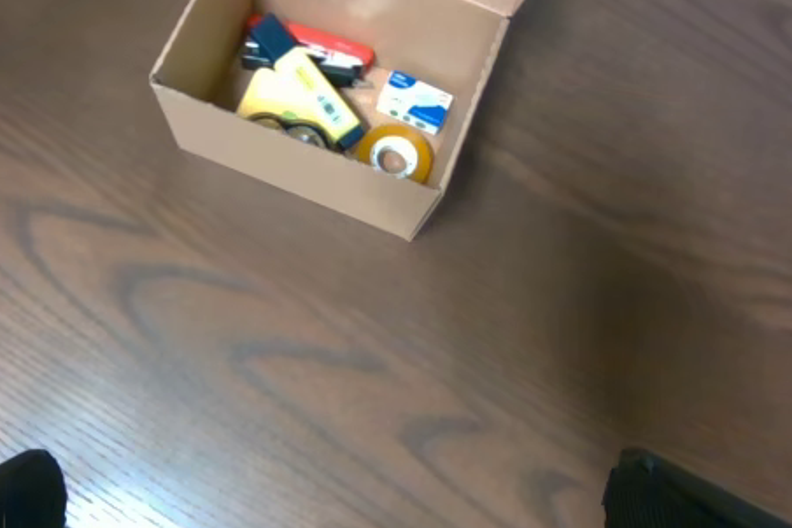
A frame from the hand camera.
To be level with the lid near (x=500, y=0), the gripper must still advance 33.7 centimetres.
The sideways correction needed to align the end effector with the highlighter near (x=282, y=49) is 3.5 centimetres left.
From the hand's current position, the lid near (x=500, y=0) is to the right.
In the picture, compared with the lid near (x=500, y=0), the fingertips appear lower.
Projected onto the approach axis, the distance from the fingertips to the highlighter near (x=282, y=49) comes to 38.1 centimetres.
